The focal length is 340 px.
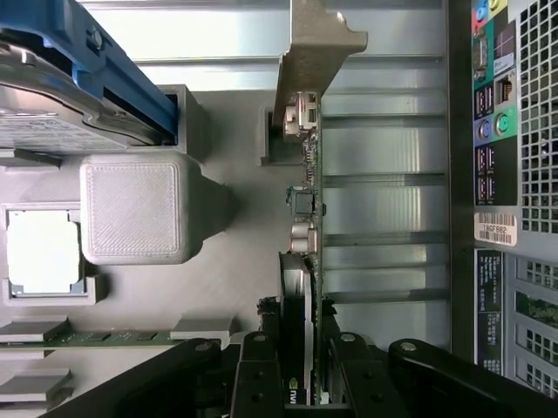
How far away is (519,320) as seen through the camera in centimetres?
20.7

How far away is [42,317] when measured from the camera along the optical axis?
8.73 inches

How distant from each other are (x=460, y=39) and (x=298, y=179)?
0.133 m

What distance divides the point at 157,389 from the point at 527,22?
0.225 metres

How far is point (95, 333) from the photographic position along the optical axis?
220 mm

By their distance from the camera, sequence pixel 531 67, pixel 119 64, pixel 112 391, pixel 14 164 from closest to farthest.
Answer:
pixel 112 391 → pixel 119 64 → pixel 531 67 → pixel 14 164

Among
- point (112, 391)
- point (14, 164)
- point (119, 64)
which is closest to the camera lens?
point (112, 391)

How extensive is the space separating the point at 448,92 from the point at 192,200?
0.635 ft

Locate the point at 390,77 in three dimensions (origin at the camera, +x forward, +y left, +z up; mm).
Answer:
(229, -75, 91)

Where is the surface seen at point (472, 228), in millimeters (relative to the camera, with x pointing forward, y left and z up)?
(217, -124, -10)

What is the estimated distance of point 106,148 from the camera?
194 mm

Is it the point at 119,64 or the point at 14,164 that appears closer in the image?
the point at 119,64

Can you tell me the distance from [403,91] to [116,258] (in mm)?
211

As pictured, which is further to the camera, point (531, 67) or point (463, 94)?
point (463, 94)

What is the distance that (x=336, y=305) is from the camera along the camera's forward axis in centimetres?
23.4

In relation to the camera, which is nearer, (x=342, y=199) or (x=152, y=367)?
(x=152, y=367)

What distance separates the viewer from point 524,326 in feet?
0.667

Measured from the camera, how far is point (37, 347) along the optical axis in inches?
7.75

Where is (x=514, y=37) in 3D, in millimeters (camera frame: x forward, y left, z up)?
(177, -124, 92)

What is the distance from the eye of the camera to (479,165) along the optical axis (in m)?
0.210

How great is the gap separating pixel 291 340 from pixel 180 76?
0.611 feet

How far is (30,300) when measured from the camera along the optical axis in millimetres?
212

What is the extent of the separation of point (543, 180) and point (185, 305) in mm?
213
